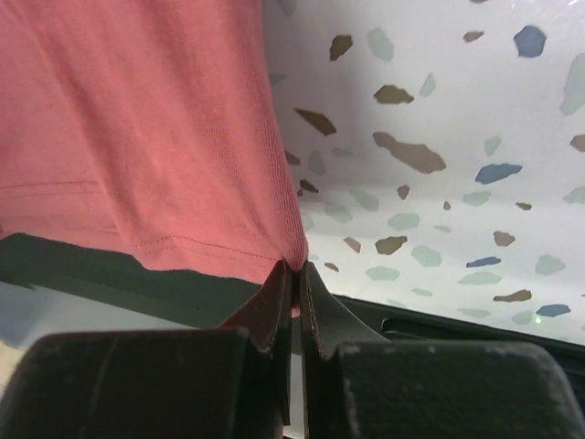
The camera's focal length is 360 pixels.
**Looking at this photo, is the point at (x=141, y=184) or the point at (x=71, y=308) farther from where the picture was taken?**
The more distant is the point at (x=71, y=308).

**Work out how far the point at (x=391, y=280) is from the camera's viewpoint. Round it.**
I'd say 21 centimetres.

**Is the point at (x=215, y=47) more than 8 centimetres from where the picture was taken? True or false?**
True.

**From the camera, how far is the point at (x=334, y=248)? Round it.**
Roughly 21 centimetres.

**distance from camera to the point at (x=340, y=201)? Round it.**
17 centimetres.

